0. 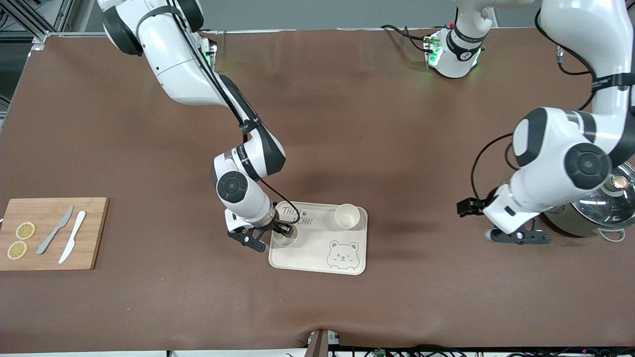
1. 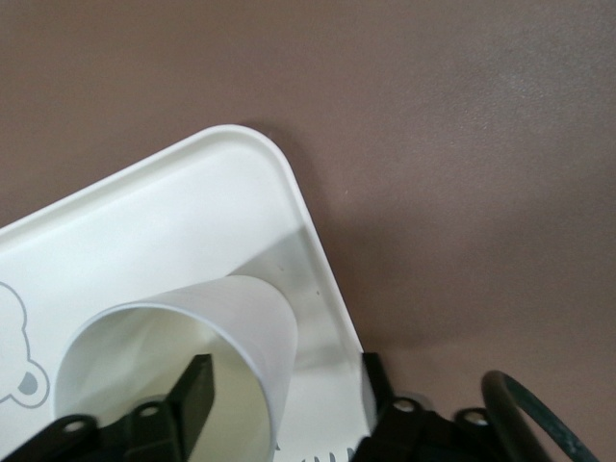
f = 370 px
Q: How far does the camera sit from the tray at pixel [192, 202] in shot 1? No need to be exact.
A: 8 inches
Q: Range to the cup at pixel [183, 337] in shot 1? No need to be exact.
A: 7 inches
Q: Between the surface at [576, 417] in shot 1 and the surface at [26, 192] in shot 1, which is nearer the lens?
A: the surface at [576, 417] in shot 1
